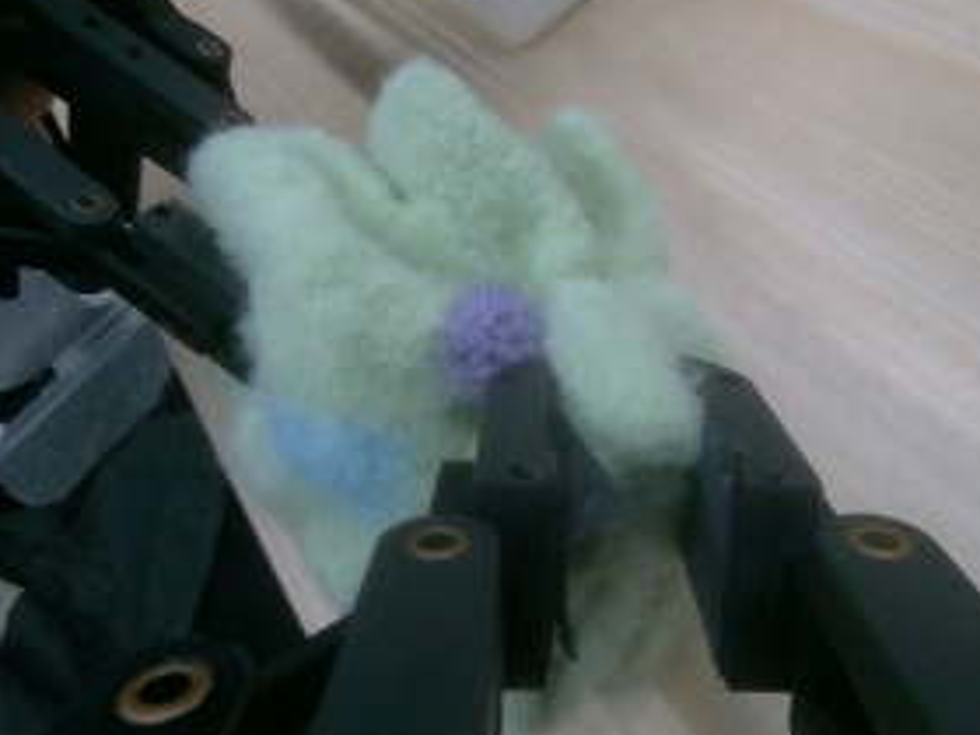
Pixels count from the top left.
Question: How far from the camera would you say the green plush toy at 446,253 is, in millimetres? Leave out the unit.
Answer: 105

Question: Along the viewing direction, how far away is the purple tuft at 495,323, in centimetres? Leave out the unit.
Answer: 9.4

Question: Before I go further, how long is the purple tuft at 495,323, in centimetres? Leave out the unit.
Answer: 1.3

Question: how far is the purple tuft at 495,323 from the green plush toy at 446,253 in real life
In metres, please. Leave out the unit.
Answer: 0.017

